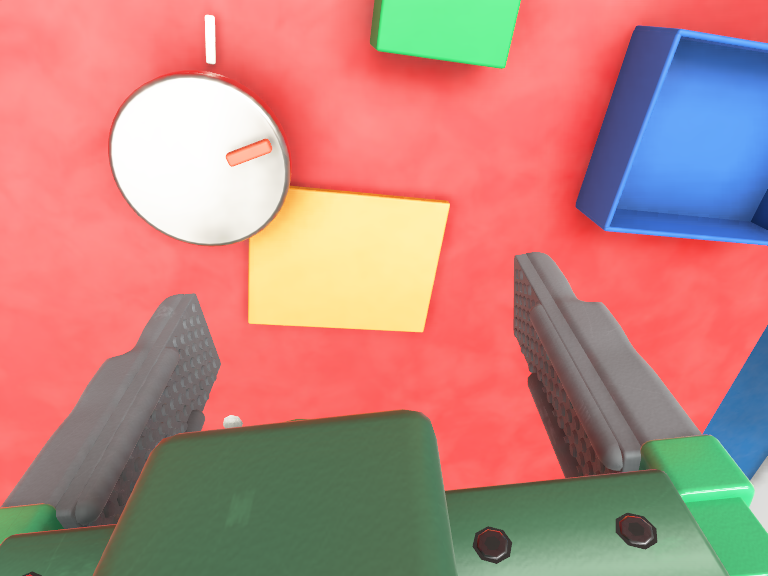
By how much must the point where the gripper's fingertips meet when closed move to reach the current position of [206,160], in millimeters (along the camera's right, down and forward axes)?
(-102, -86, 156)

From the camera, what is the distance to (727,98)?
14.73 inches

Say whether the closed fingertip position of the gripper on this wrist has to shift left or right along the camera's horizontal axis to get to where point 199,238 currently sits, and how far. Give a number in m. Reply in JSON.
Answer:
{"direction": "left", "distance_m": 0.116}

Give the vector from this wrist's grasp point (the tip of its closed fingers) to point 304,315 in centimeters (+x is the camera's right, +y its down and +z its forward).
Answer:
(-5.8, 1.5, 26.3)

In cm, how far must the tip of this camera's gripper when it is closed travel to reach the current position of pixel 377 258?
24.7

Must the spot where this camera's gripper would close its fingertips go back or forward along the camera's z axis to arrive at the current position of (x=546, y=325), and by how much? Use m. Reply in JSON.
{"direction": "back", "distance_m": 0.040}

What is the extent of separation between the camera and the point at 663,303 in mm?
469

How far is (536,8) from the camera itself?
1.097ft

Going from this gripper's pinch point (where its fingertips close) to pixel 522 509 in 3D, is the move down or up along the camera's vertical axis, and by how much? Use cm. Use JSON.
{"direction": "down", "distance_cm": 2.2}

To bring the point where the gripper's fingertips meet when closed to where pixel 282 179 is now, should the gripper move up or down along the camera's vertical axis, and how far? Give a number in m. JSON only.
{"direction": "up", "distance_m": 0.077}

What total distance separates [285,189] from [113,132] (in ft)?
0.342

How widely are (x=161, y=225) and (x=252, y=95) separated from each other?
0.340ft

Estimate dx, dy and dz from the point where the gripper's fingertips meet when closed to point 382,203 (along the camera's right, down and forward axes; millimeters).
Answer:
(6, -71, 223)

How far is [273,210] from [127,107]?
101 millimetres

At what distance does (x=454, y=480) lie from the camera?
21.94 inches

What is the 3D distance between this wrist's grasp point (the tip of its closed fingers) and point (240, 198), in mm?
202

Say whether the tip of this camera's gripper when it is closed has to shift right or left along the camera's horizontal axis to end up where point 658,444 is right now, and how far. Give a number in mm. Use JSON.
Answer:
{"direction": "right", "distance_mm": 53}

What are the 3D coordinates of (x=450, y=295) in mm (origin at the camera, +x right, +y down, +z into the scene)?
(57, 6, 438)

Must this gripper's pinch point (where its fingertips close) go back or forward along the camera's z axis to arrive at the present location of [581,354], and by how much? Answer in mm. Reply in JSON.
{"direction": "back", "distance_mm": 51}

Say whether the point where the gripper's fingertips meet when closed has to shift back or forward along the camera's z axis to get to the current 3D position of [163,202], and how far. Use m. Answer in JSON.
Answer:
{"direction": "forward", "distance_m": 0.166}
